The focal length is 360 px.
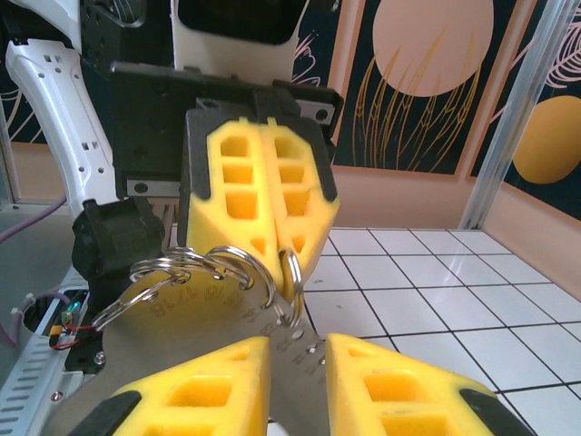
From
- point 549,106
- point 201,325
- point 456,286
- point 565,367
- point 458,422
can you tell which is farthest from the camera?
point 549,106

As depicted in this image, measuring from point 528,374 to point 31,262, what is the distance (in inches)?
27.44

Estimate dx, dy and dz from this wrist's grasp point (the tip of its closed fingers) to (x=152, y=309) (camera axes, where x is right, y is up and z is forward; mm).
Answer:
(-41, 9, 9)

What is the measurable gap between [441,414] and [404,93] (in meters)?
0.764

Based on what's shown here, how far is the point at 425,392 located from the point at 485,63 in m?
0.851

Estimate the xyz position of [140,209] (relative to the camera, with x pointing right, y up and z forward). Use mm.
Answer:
(-169, 14, 404)

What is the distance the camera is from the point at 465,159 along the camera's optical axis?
834 millimetres

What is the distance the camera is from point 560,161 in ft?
2.320

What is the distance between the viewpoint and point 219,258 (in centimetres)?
10.1

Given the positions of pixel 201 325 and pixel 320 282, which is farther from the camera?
pixel 320 282

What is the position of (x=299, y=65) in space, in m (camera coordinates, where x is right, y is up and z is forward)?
(0.016, 0.289, 0.663)

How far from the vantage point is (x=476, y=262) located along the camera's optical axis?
0.700 meters

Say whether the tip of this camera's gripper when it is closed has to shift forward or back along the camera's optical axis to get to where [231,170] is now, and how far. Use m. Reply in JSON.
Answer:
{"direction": "forward", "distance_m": 0.024}

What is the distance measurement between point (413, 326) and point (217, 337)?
0.464 meters

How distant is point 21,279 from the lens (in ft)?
1.573

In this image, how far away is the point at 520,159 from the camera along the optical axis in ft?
2.608

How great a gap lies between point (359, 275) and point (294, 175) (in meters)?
0.502

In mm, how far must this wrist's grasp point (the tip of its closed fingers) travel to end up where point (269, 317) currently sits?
13

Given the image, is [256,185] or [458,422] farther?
[256,185]

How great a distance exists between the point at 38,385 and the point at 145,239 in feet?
0.570

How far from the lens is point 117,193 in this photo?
6.47 inches

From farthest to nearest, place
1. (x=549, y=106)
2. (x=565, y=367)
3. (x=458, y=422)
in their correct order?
(x=549, y=106), (x=565, y=367), (x=458, y=422)

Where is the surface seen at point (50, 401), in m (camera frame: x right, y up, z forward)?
(-0.228, -0.171, 0.338)

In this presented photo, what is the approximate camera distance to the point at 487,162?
0.835 m

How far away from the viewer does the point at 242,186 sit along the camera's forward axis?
0.372 feet

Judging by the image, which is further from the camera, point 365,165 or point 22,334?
point 365,165

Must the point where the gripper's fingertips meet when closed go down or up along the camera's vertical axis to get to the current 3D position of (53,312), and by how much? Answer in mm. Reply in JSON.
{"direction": "down", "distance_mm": 77}
